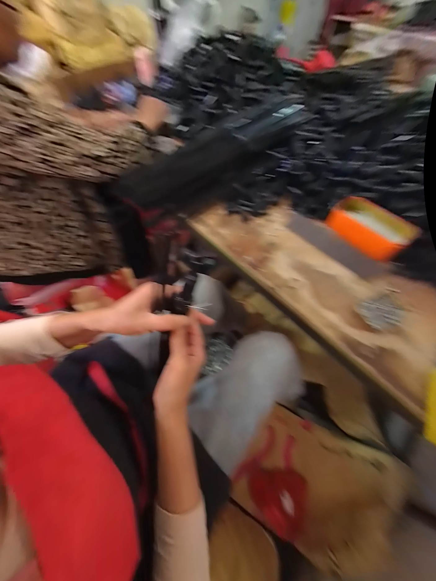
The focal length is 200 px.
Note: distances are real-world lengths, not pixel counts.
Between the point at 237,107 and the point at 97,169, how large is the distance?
50.0 cm

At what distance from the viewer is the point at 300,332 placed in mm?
803

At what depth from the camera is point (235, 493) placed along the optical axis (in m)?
0.76

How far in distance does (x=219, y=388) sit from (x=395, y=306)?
0.36 meters

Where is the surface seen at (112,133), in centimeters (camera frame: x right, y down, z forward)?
(-26.3, -39.3, 49.8)

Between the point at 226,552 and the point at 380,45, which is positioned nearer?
the point at 226,552

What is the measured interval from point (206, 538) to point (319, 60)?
1.55 metres

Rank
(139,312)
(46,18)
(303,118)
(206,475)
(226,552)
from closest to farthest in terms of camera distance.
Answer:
1. (139,312)
2. (206,475)
3. (303,118)
4. (226,552)
5. (46,18)

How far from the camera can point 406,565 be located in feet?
1.52

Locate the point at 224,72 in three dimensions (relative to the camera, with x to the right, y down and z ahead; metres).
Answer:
(0.023, -0.740, 0.677)

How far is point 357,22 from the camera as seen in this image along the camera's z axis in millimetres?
1471

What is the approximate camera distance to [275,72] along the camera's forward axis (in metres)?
0.67

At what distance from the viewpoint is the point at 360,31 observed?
1483mm

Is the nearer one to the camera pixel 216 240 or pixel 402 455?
pixel 216 240

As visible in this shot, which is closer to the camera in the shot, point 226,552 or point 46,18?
point 226,552

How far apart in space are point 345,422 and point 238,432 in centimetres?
55.2

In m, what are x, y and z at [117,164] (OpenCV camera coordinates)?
(-0.255, -0.320, 0.506)

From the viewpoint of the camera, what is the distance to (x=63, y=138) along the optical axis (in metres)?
0.44

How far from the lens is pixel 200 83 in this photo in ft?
2.30

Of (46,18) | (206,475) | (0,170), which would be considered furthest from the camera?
(46,18)

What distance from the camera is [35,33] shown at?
1402mm

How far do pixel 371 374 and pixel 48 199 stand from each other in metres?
0.85

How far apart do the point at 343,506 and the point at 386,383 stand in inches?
23.54
